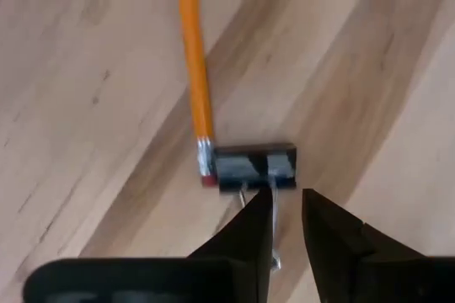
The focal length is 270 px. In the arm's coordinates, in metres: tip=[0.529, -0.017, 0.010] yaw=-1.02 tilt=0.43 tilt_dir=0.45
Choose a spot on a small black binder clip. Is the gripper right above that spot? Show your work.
Small black binder clip: pixel (255, 168)
Spot straight below the gripper: (288, 196)
Offset right in the picture ≈ -0.014 m
Offset up in the picture ≈ 0.012 m
Picture right, in the arm's axes = (cos(yaw), sin(yaw)) = (cos(-1.02), sin(-1.02)) = (0.523, -0.852)
Picture up, in the arm's axes = (-sin(yaw), cos(yaw)) = (0.852, 0.523)
Move = offset right × picture right + offset up × picture up = -0.014 × (0.523, -0.852) + 0.012 × (0.852, 0.523) = (0.003, 0.018) m
Goal = tip + move = (0.529, -0.017) + (0.003, 0.018) = (0.532, 0.001) m
Distance to move = √(0.003² + 0.018²) = 0.018 m
Lined up (within 0.02 m)? 0.018 < 0.02, so yes
